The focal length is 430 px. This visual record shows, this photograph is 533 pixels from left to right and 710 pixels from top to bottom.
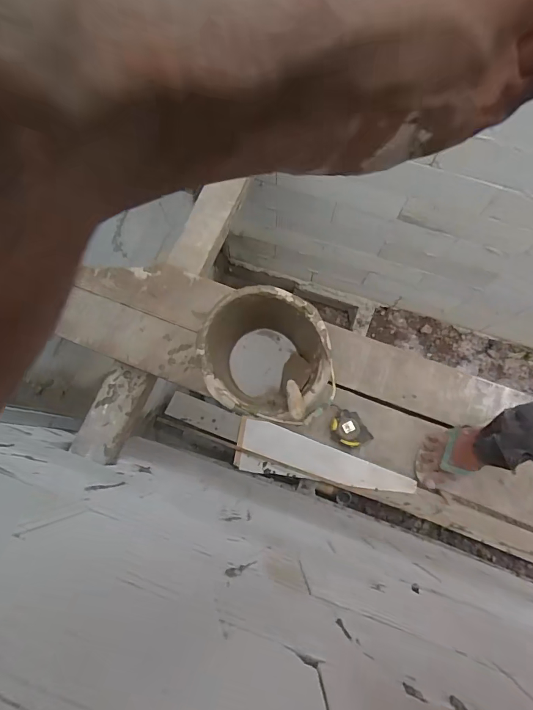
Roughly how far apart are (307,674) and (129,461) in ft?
3.351

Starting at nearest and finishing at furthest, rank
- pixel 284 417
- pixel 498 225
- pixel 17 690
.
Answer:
pixel 17 690 < pixel 284 417 < pixel 498 225

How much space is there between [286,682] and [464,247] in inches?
89.16

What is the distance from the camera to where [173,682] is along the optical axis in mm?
283

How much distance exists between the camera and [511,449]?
0.858 metres

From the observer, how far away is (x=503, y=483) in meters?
1.107

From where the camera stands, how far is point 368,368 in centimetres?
114.2

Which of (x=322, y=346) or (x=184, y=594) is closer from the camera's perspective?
(x=184, y=594)

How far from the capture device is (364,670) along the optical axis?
0.410 metres

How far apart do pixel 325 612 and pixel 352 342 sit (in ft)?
2.370

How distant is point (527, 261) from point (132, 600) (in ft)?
7.712

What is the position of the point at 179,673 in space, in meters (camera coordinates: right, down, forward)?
(-0.060, 0.220, 0.296)

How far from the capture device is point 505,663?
605mm

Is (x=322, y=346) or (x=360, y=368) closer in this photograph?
(x=322, y=346)

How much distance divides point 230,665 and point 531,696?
0.437m

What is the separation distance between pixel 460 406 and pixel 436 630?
0.606 metres

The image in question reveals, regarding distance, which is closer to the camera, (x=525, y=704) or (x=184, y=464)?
(x=525, y=704)

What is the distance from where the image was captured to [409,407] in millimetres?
1131

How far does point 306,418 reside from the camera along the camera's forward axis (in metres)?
0.901

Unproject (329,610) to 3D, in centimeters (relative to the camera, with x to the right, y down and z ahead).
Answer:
(8.2, 33.3, 55.6)

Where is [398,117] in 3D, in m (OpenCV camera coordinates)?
(0.048, -0.086, 0.155)

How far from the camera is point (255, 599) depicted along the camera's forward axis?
1.625 ft

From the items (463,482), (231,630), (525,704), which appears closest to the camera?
(231,630)
